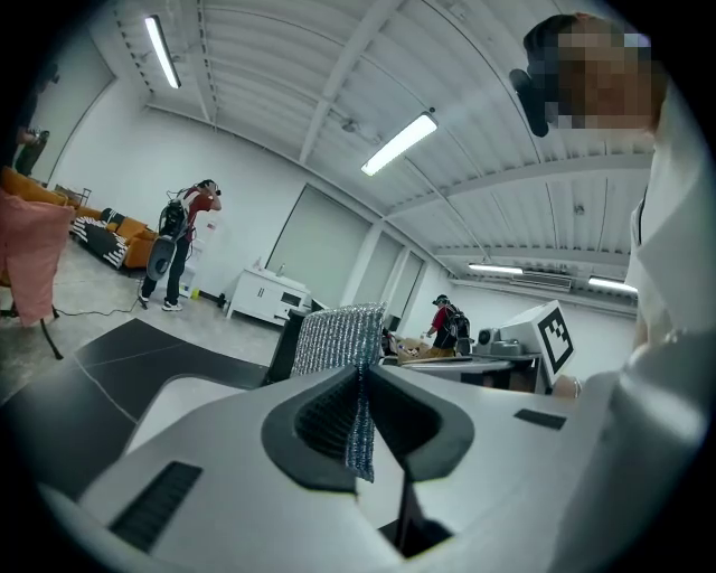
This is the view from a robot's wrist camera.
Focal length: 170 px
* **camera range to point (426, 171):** 1.947 m
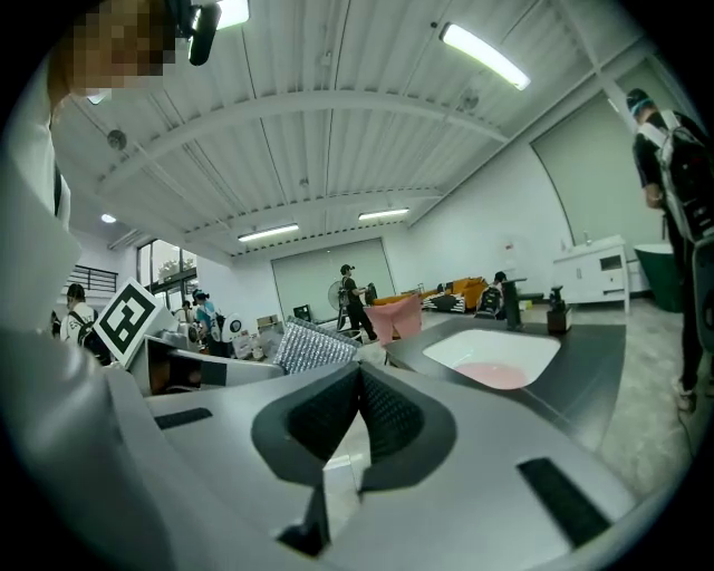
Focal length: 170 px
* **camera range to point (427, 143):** 1.972 m
